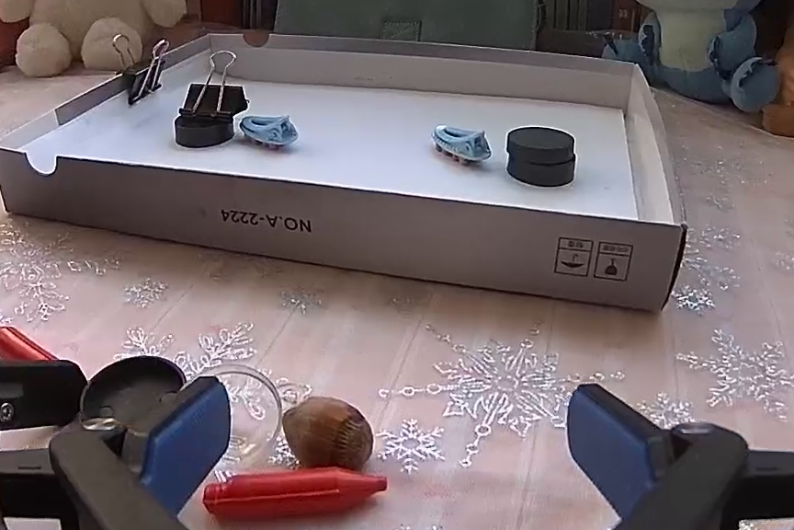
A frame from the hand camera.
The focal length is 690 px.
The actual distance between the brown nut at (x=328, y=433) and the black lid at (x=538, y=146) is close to 193 millimeters.
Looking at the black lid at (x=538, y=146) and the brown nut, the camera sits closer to the brown nut.
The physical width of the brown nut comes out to 22 millimeters.
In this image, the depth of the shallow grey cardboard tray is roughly 233 millimeters.
